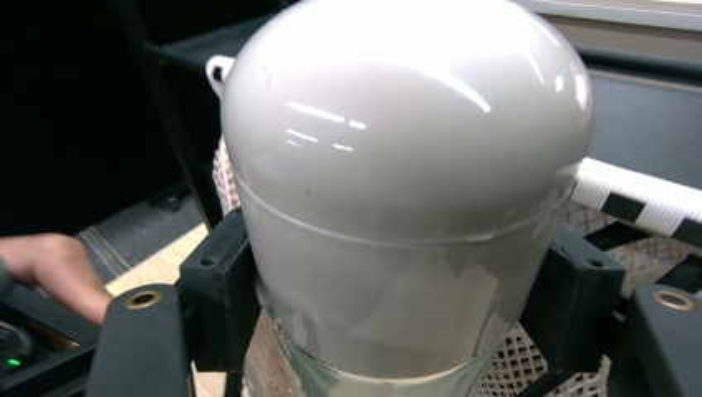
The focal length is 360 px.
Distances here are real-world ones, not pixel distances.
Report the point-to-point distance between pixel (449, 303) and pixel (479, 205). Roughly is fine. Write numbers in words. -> Twenty millimetres.
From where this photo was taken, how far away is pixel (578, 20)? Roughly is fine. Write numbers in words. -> One thousand two hundred sixty-one millimetres.
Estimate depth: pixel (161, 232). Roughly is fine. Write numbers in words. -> One thousand three hundred thirty-nine millimetres.
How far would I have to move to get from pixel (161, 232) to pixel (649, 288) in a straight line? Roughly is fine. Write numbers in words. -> One thousand four hundred eighty-six millimetres.
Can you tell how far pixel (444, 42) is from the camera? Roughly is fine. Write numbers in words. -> Fifty millimetres.
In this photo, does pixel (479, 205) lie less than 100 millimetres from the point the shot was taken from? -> Yep.
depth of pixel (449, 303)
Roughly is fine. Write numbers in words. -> Sixty-two millimetres.
